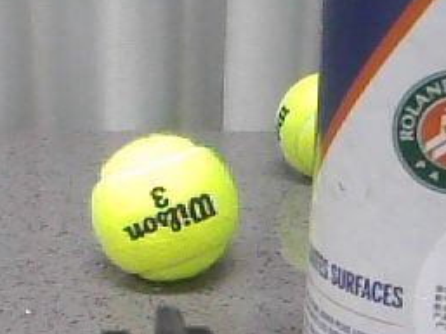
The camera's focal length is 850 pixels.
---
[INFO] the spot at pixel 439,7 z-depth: 20.3 cm.
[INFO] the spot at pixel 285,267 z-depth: 41.5 cm.
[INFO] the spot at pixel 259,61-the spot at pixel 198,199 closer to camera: The spot at pixel 198,199.
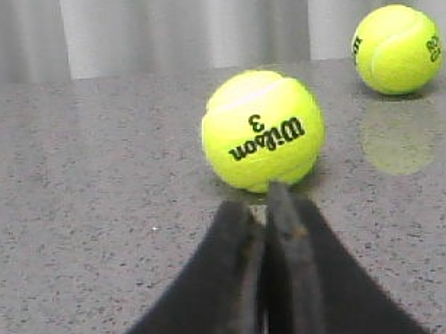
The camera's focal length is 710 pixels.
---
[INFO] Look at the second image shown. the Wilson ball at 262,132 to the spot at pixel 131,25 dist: 34.7 cm.
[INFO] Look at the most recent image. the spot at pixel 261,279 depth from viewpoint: 10.6 cm.
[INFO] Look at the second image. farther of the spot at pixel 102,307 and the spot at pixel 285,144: The spot at pixel 285,144.
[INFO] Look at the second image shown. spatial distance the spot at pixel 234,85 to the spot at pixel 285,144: 4.6 cm.
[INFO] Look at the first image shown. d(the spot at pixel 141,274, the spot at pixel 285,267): 7.5 cm.
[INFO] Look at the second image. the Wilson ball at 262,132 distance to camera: 36.8 cm.
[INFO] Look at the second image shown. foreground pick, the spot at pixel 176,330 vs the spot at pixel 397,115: The spot at pixel 176,330.
